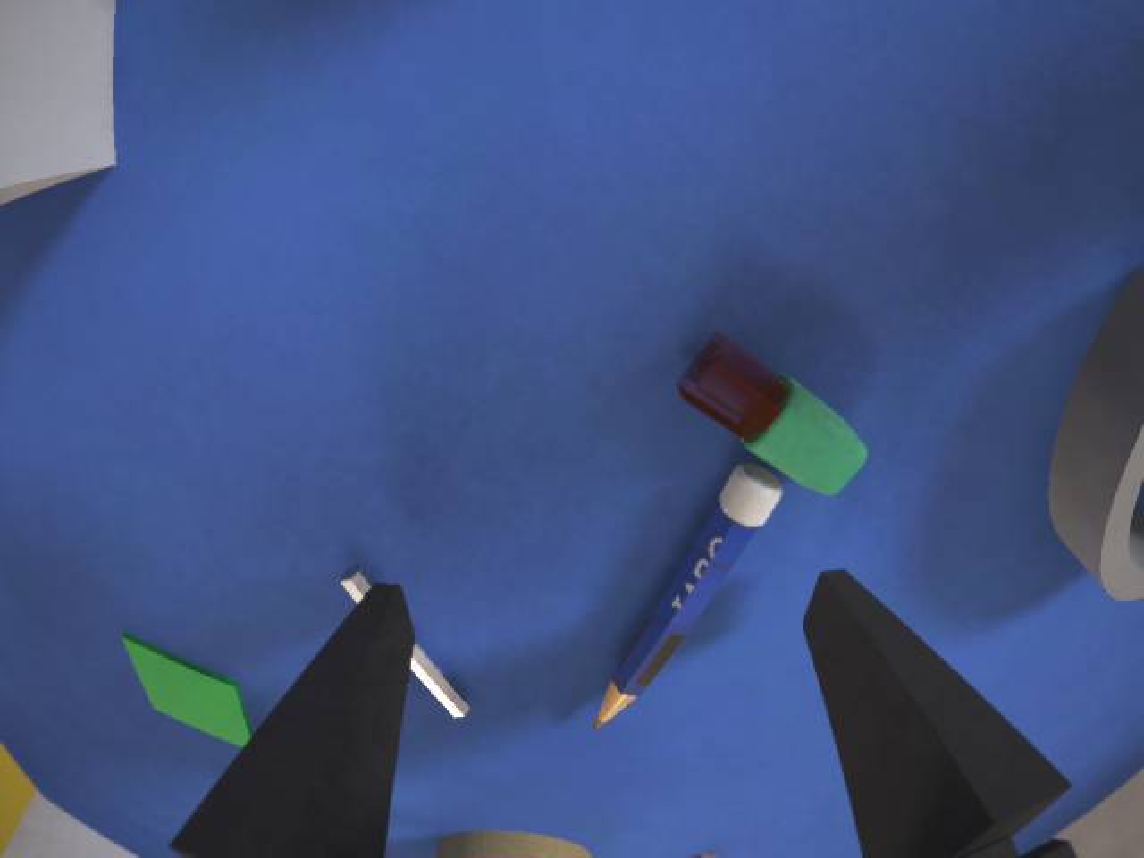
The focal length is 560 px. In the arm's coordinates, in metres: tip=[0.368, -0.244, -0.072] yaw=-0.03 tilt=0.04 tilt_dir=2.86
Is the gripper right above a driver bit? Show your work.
Driver bit: at (420, 656)
Going straight down, the gripper lands at: (613, 576)
Offset right in the picture ≈ -0.047 m
Offset up in the picture ≈ -0.026 m
Picture right, in the arm's axes = (cos(yaw), sin(yaw)) = (cos(-0.03), sin(-0.03)) = (1.000, -0.030)
Picture up, in the arm's axes = (-sin(yaw), cos(yaw)) = (0.030, 1.000)
Move = offset right * picture right + offset up * picture up = -0.047 * (1.000, -0.030) + (-0.026) * (0.030, 1.000) = (-0.048, -0.025) m
Target = tip + move = (0.368, -0.244) + (-0.048, -0.025) = (0.320, -0.269) m
Length of the move = sqrt((-0.048)^2 + (-0.025)^2) = 0.054 m
Lined up (within 0.02 m)? 0.054 >= 0.02, so no
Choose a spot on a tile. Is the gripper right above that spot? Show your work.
Tile: at (190, 692)
Going straight down, the gripper lands at: (613, 576)
Offset right in the picture ≈ -0.145 m
Offset up in the picture ≈ -0.069 m
Picture right, in the arm's axes = (cos(yaw), sin(yaw)) = (cos(-0.03), sin(-0.03)) = (1.000, -0.030)
Picture up, in the arm's axes = (-sin(yaw), cos(yaw)) = (0.030, 1.000)
Move = offset right * picture right + offset up * picture up = -0.145 * (1.000, -0.030) + (-0.069) * (0.030, 1.000) = (-0.147, -0.065) m
Target = tip + move = (0.368, -0.244) + (-0.147, -0.065) = (0.221, -0.309) m
Length of the move = sqrt((-0.147)^2 + (-0.065)^2) = 0.161 m
Lined up (within 0.02 m)? 0.161 >= 0.02, so no
